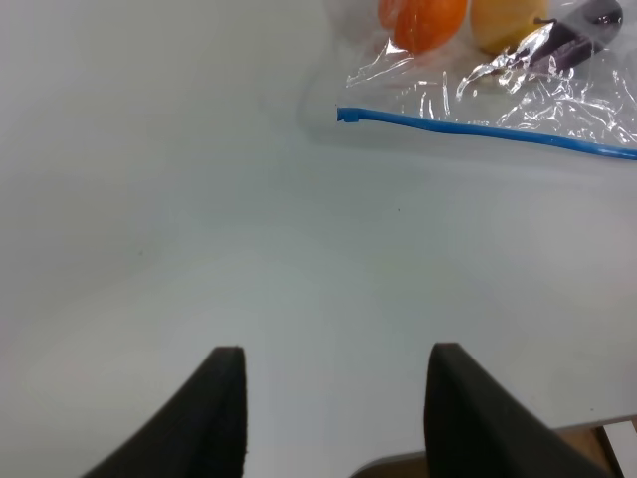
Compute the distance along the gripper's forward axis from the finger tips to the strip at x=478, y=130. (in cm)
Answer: 40.7 centimeters.
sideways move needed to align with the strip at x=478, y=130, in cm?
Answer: Right 13.0 centimeters.
